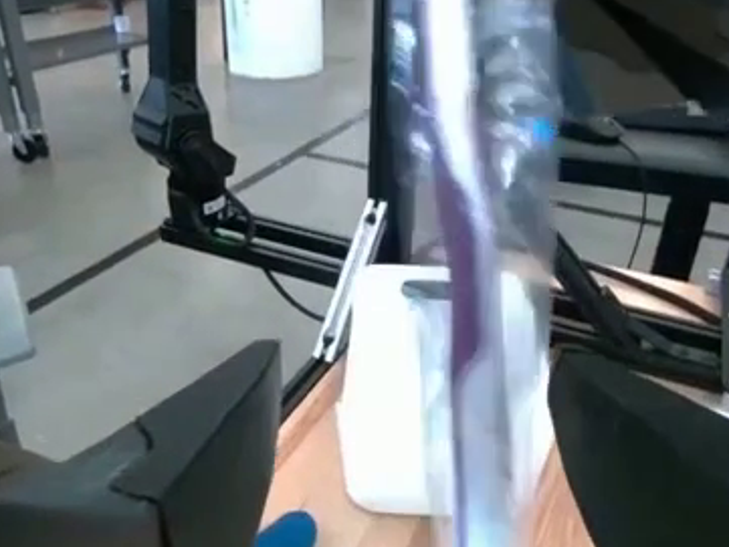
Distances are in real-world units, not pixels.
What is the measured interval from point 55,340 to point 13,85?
1717mm

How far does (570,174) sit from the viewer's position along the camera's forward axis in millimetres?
883

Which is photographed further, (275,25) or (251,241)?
(275,25)

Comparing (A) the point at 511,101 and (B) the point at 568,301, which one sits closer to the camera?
(A) the point at 511,101

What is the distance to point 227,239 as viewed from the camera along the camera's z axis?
733mm

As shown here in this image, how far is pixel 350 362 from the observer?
1.570 ft

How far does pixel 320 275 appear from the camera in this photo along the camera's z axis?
27.15 inches

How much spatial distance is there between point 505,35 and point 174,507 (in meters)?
0.079

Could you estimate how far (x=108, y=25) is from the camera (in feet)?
12.902

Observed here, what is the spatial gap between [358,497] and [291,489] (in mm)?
49

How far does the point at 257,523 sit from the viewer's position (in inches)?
3.67

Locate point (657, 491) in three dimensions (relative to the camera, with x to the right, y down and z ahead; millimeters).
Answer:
(33, 25, 75)

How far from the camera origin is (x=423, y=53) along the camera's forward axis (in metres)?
0.099

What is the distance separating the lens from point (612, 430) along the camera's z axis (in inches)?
3.30

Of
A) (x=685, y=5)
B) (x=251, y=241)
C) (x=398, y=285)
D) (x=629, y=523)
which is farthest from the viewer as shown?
(x=251, y=241)

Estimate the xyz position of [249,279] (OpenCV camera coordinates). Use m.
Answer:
(-0.402, 0.020, 2.294)

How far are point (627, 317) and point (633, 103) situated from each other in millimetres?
463

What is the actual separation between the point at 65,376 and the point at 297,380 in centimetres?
149.8

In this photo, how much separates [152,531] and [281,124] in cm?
373.4

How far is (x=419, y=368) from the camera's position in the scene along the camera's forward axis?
0.507 meters

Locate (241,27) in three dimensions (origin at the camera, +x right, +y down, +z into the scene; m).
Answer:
(-0.805, -1.613, 4.235)

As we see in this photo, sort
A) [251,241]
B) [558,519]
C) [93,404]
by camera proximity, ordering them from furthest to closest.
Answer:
1. [93,404]
2. [251,241]
3. [558,519]

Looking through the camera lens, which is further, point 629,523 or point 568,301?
point 568,301
